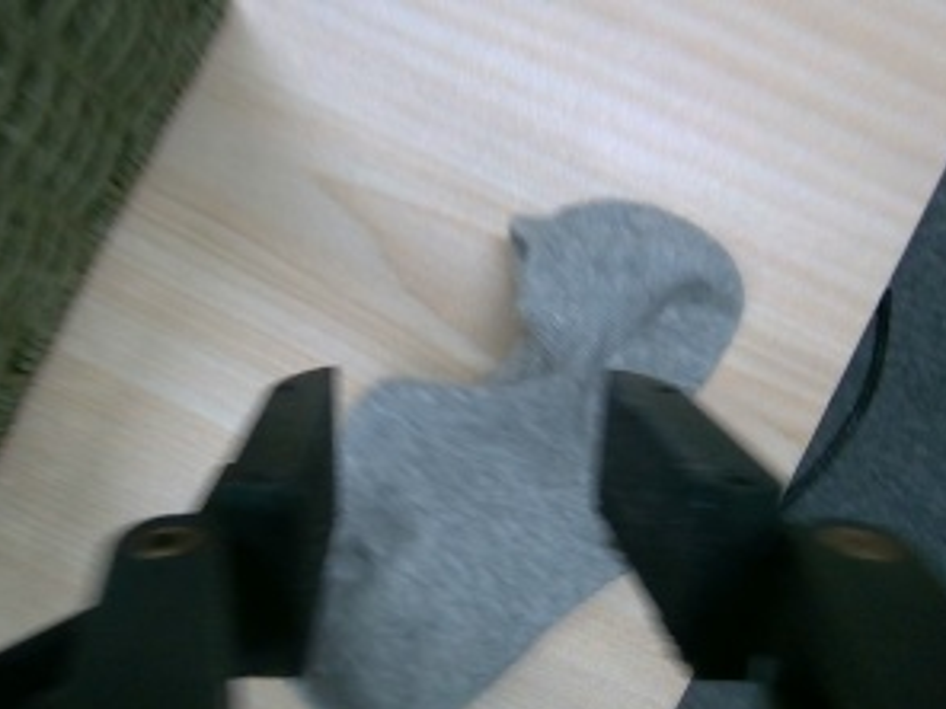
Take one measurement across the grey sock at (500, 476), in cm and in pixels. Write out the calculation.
Physical span ≈ 14.6 cm
Opposite edges: (308, 694), (708, 241)
Apparent span = sqrt((708 - 308)^2 + (694 - 241)^2) = 604 px
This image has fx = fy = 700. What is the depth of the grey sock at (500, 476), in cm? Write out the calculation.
Distance from the camera = focal length * physical span / apparent span = 700 * 14.6 / 604 = 16.9 cm
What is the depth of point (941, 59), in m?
0.176
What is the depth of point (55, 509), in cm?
18.4
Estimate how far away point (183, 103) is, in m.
0.180
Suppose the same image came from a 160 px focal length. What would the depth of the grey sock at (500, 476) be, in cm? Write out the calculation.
Distance from the camera = focal length * physical span / apparent span = 160 * 14.6 / 604 = 3.9 cm
